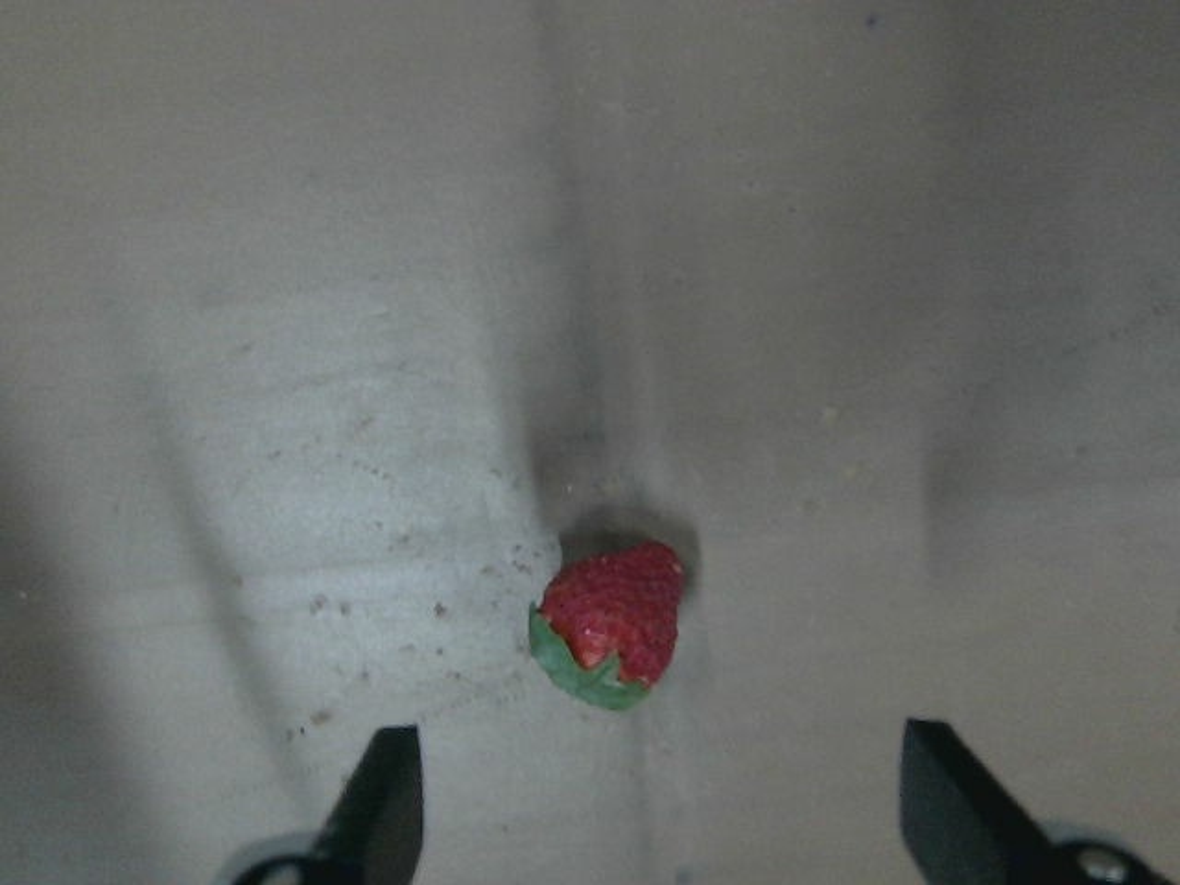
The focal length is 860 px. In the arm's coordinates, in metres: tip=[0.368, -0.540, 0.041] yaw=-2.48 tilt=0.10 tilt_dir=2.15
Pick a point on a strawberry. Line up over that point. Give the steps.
Strawberry: pixel (603, 618)
Spot straight below the gripper: (653, 710)
Offset right in the image: about -0.010 m
Offset up in the image: about 0.022 m
Image right, in the arm's axes = (cos(yaw), sin(yaw)) = (cos(-2.48), sin(-2.48)) = (-0.789, -0.614)
Image up, in the arm's axes = (-sin(yaw), cos(yaw)) = (0.614, -0.789)
Move = offset right * image right + offset up * image up = -0.010 * (-0.789, -0.614) + 0.022 * (0.614, -0.789) = (0.021, -0.011) m
Target = tip + move = (0.368, -0.540) + (0.021, -0.011) = (0.389, -0.551) m
Distance to move = sqrt(0.021^2 + (-0.011)^2) = 0.024 m
Lined up before moving (within 0.02 m)? 0.024 >= 0.02, so no
